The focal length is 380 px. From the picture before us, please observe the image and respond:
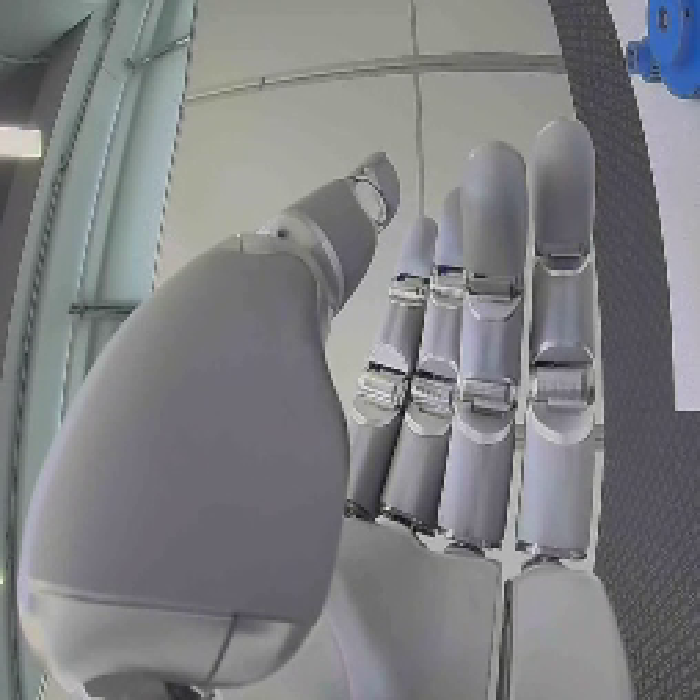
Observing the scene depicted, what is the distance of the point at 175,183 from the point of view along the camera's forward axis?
4.028 ft

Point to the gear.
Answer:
(684, 17)

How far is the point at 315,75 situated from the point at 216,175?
0.450m

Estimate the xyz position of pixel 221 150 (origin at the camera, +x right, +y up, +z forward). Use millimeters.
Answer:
(-454, 572, 1208)

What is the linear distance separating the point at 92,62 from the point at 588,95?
214.3 cm

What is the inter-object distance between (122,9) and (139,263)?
1.249m

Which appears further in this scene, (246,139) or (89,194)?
(89,194)

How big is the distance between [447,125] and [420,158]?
0.413 ft

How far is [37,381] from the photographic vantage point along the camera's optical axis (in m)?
1.386

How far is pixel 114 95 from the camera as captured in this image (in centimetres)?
156.2

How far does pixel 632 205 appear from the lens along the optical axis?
0.225 m

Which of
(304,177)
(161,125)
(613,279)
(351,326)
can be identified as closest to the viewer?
(613,279)

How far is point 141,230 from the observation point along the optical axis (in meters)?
1.482

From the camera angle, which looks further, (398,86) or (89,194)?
(89,194)

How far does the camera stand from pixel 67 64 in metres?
1.300

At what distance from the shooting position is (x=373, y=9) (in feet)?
3.630

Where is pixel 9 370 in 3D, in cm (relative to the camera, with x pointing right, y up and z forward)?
(-153.8, -11.8, 126.7)

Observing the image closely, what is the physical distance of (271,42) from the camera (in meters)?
1.192
